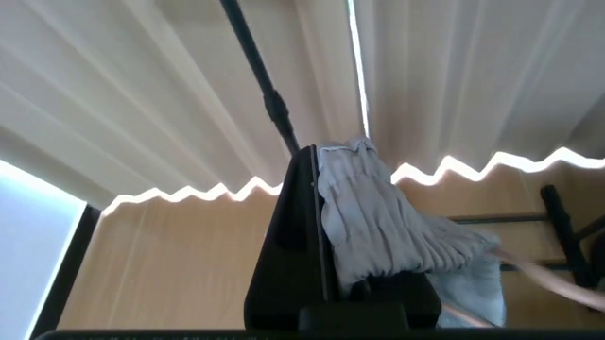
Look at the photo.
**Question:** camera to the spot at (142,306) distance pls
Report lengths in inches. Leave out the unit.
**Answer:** 51.8

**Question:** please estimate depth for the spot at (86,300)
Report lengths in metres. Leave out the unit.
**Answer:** 1.402

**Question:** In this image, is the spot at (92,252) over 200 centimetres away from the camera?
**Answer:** nope

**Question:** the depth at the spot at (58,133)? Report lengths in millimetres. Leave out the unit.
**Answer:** 1092

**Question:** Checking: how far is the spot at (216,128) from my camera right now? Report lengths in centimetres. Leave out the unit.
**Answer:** 106.0

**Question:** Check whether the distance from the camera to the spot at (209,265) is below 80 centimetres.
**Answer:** nope

